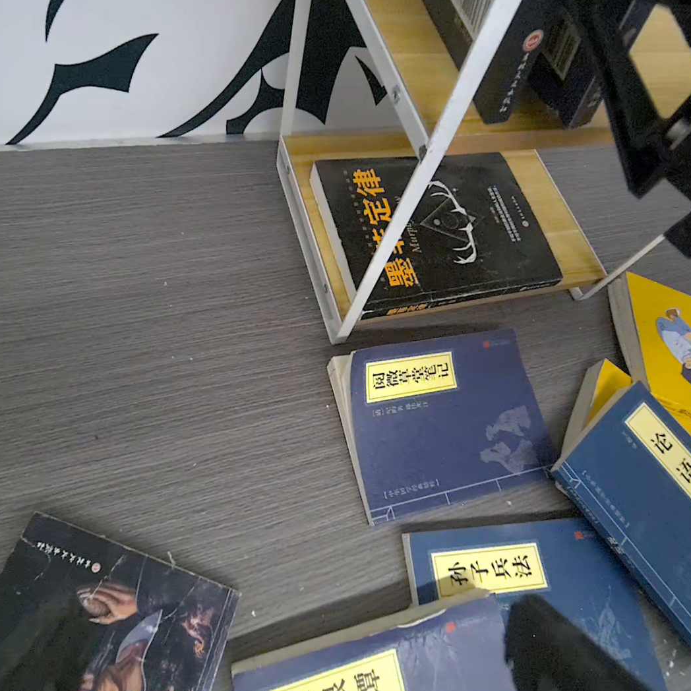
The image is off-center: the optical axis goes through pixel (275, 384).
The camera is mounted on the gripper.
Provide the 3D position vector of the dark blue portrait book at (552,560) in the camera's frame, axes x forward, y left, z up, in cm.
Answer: [34.7, -20.3, -13.9]
